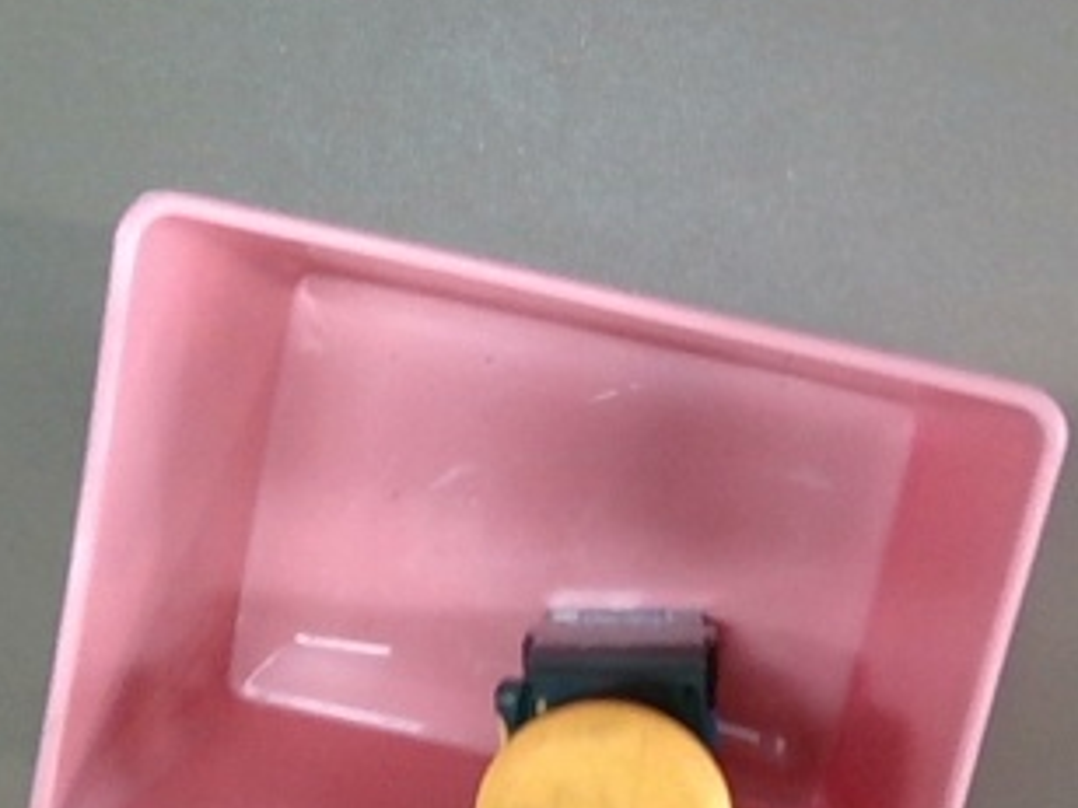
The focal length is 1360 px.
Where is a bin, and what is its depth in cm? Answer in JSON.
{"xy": [169, 540], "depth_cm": 23.2}
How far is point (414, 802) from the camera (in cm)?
25.9
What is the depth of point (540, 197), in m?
0.264
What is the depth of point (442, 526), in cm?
27.5
